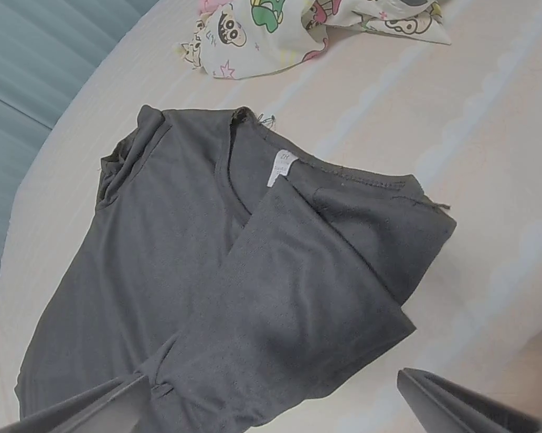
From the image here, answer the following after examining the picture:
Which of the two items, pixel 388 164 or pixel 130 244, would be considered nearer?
pixel 388 164

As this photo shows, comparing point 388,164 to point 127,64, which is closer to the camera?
point 388,164

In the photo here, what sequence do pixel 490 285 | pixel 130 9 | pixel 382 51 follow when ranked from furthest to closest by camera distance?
pixel 130 9 → pixel 382 51 → pixel 490 285

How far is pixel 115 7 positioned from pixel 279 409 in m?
1.696

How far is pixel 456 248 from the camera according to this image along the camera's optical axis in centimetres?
13.2

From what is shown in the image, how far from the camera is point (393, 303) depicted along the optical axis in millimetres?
129

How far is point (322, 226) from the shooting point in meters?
0.161

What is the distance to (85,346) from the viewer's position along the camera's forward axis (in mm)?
252

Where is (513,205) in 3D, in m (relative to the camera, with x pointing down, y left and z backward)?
(-0.009, -0.138, -0.124)

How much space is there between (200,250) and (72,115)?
0.999 metres

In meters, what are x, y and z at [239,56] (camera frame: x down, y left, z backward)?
(-0.177, 0.034, -0.278)

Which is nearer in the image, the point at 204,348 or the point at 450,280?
the point at 450,280

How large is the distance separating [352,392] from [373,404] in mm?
13

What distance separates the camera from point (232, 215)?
0.703 feet

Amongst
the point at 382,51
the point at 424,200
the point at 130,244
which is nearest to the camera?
the point at 424,200

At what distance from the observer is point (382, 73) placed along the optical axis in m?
0.208

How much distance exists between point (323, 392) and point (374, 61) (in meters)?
0.259

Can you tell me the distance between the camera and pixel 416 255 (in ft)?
0.444

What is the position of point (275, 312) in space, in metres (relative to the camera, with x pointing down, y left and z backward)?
(0.056, -0.003, -0.153)

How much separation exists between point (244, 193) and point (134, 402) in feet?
0.559

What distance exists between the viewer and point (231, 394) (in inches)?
5.84

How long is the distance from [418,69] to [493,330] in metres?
0.196

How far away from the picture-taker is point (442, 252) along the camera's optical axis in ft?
0.443
